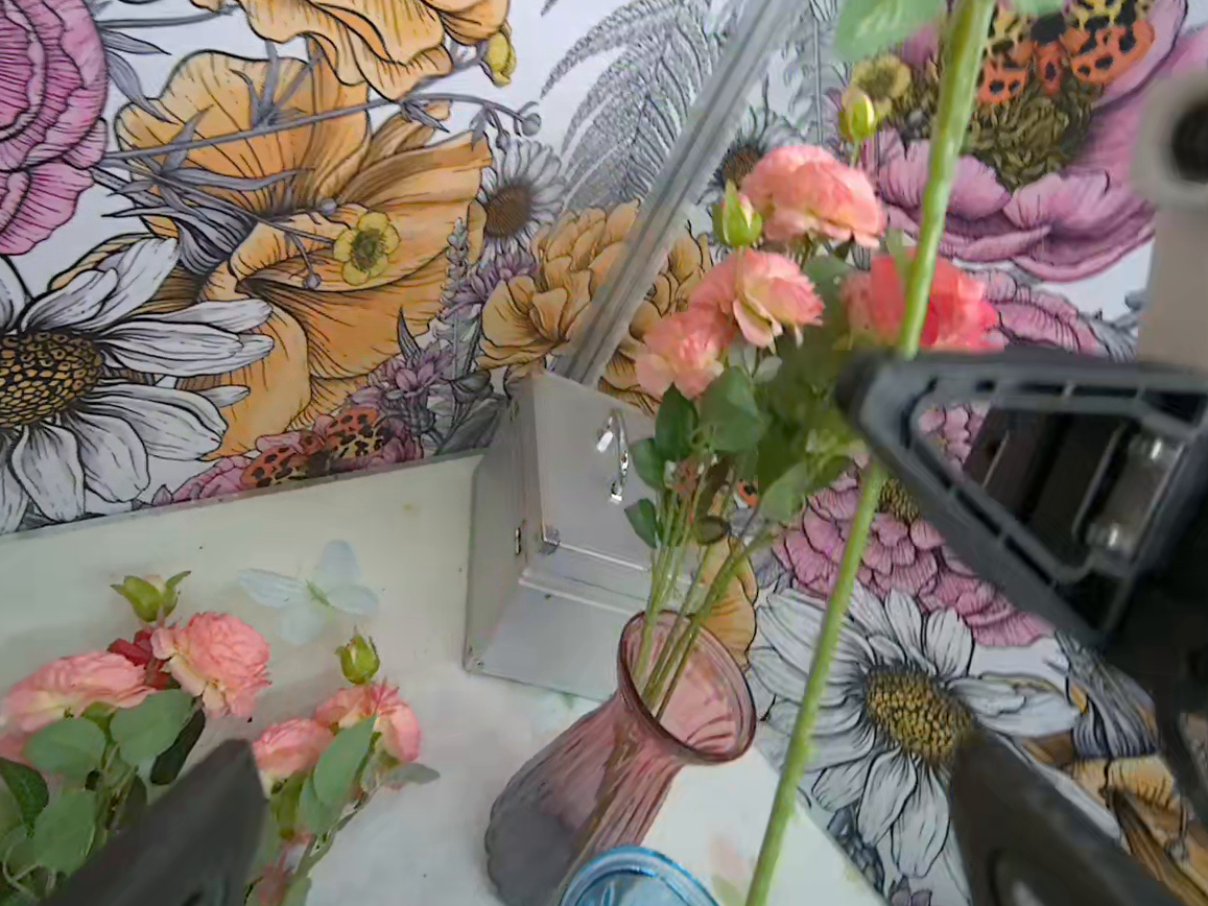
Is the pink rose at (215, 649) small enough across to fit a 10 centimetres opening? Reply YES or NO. YES.
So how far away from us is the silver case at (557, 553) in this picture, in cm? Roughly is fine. 57 centimetres or so.
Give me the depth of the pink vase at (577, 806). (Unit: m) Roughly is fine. Roughly 0.47 metres.
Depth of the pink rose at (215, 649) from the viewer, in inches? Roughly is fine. Roughly 18 inches from the viewpoint.
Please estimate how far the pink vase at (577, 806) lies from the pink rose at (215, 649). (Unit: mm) They're about 257 millimetres apart.
